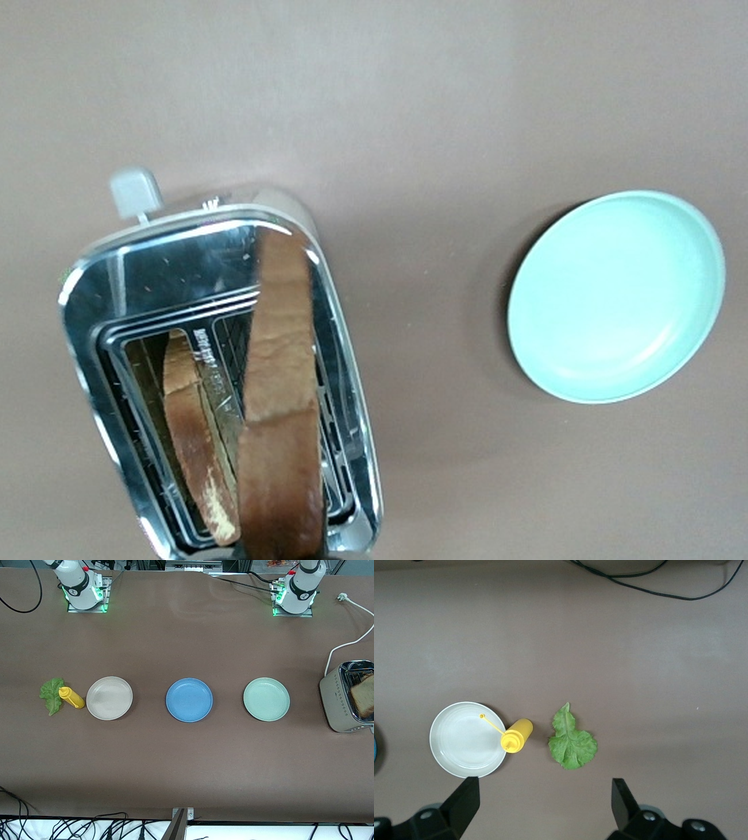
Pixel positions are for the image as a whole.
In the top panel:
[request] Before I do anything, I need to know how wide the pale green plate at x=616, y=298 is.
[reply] 0.203 meters
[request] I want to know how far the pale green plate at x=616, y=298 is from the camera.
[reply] 0.488 meters
